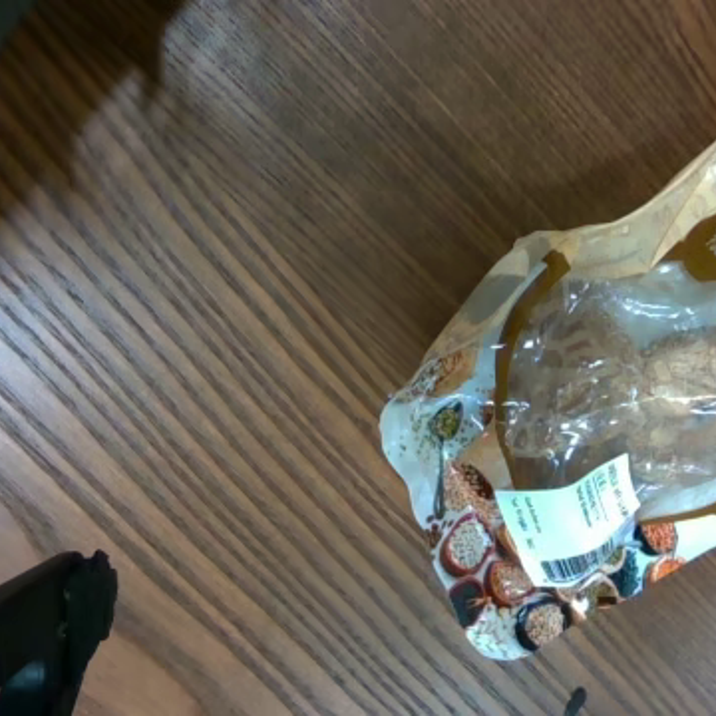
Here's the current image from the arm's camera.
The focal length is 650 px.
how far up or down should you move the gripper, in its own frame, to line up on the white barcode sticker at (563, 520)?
Move 48 mm down.
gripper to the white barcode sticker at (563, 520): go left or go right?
Pretty sure it's right.
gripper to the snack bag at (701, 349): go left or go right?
Pretty sure it's right.
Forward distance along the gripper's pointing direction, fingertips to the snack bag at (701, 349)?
It's 81 mm.
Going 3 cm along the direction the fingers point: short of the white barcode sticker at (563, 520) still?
yep
